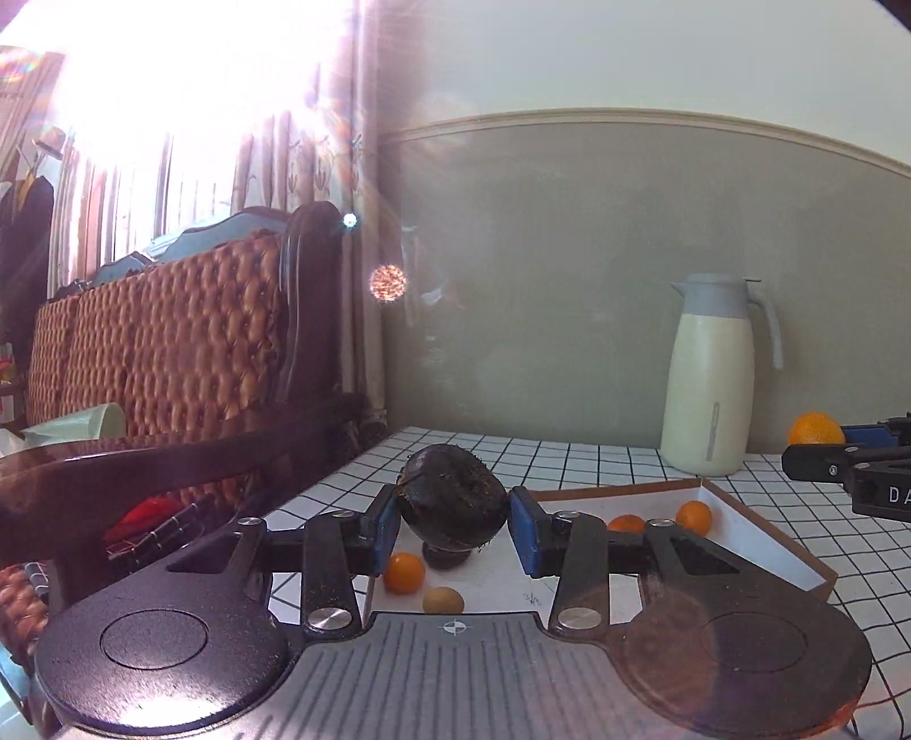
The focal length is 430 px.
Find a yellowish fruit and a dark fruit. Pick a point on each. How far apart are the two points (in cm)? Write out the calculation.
Yellowish fruit: pixel (814, 427), depth ≈ 16.3 cm
Dark fruit: pixel (450, 499), depth ≈ 13.5 cm
Gap across the image ≈ 18.9 cm
Depth gap = 16.3 - 13.5 = 2.8 cm
Distance = sqrt(gap across the image^2 + depth gap^2) = sqrt(18.9^2 + 2.8^2) = 19.1 cm
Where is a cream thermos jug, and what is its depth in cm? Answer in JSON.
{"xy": [710, 381], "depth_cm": 48.3}
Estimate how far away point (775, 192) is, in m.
0.504
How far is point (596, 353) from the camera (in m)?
0.663
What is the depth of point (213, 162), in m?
1.029
